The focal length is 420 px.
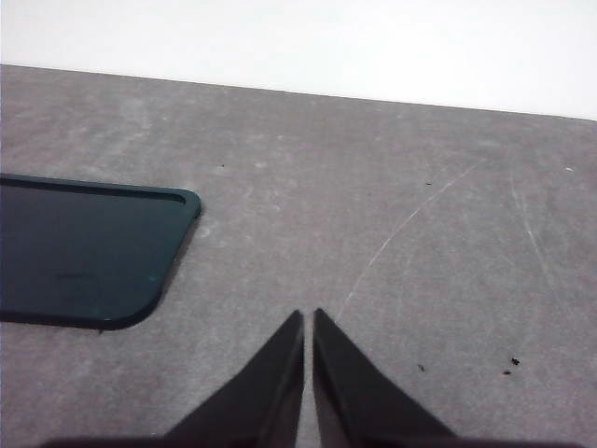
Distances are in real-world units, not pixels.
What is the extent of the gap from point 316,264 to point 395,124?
34.7cm

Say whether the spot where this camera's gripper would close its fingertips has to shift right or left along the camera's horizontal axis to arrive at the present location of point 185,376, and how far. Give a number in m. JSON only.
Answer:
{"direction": "left", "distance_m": 0.068}

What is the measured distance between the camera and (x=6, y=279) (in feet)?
0.911

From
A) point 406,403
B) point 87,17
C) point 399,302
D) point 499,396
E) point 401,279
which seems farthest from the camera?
point 87,17

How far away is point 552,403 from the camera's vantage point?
0.240 meters

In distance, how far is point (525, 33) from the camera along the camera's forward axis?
0.621 metres

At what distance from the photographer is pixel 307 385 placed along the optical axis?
0.235 meters

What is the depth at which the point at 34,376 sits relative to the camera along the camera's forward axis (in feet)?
0.741

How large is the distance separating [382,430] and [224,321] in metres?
0.214

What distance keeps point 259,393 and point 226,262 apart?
9.63 inches

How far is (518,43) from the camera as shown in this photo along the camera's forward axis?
2.064 ft

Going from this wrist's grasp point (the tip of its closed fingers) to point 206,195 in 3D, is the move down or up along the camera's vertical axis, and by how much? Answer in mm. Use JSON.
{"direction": "up", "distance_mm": 55}

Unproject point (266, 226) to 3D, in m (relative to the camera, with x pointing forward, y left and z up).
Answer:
(0.362, 0.034, -0.003)

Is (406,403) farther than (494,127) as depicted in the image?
No

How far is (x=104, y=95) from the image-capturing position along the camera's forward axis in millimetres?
592

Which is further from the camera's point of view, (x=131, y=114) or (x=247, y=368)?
(x=131, y=114)

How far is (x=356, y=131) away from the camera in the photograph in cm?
56.6

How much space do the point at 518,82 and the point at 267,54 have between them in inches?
15.48

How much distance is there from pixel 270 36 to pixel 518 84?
0.391m

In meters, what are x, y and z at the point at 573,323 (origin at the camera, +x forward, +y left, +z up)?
(0.296, -0.187, -0.071)

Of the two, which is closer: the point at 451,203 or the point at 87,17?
the point at 451,203

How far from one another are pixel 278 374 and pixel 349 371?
0.014 metres

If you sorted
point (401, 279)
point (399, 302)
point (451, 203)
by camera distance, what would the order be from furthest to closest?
point (451, 203), point (401, 279), point (399, 302)

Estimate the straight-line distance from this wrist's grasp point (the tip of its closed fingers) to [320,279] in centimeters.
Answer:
18.8

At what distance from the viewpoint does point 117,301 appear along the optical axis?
0.890ft

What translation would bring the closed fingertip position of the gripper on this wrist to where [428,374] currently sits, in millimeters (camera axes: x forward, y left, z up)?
(126, -71, -60)

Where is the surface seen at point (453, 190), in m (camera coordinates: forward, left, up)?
(0.447, -0.157, 0.034)
